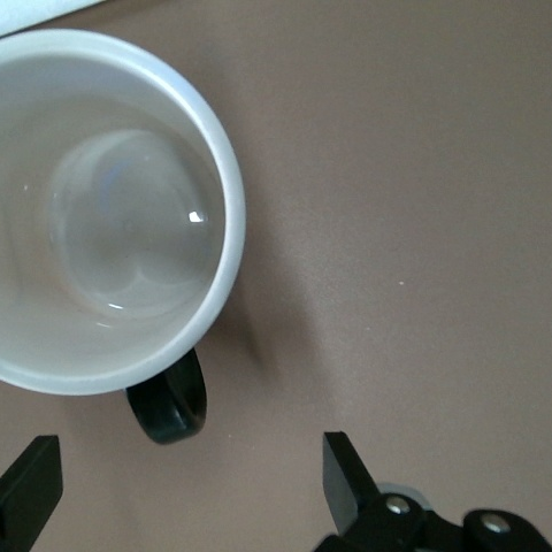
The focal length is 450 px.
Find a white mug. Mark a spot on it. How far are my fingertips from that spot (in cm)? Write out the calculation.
Where the fingertips would meet: at (192, 439), depth ≈ 16.4 cm
White mug: at (64, 207), depth ≈ 20.1 cm
Forward = object depth − fingertip depth = 20.1 − 16.4 = 3.7 cm
Right of the fingertips ≈ -6.0 cm
Down from the fingertips ≈ -9.1 cm
Distance = √(forward² + right² + down²) = √(3.7² + (-6.0)² + (-9.1)²) = 11.5 cm
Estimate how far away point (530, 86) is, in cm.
19.3
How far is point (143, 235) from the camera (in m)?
0.201
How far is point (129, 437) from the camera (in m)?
0.209
